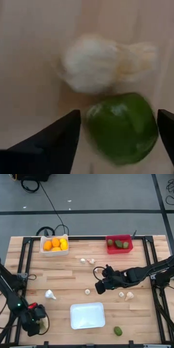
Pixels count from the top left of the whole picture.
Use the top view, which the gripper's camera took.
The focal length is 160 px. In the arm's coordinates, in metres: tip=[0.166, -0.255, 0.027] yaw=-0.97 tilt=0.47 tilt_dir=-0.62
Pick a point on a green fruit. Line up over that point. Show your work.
Green fruit: at (122, 125)
Where the gripper would land: (120, 115)
Gap right in the picture ≈ -0.007 m
Gap up in the picture ≈ 0.000 m
Picture right, in the arm's axes = (cos(yaw), sin(yaw)) = (cos(-0.97), sin(-0.97)) = (0.565, -0.825)
Picture up, in the arm's axes = (-sin(yaw), cos(yaw)) = (0.825, 0.565)
Move = gap right * picture right + gap up * picture up = -0.007 * (0.565, -0.825) + 0.000 * (0.825, 0.565) = (-0.004, 0.006) m
Goal = tip + move = (0.166, -0.255) + (-0.004, 0.006) = (0.162, -0.249) m
Length of the move = sqrt((-0.004)^2 + 0.006^2) = 0.007 m
Already lined up (within 0.02 m)? 0.007 < 0.02, so yes
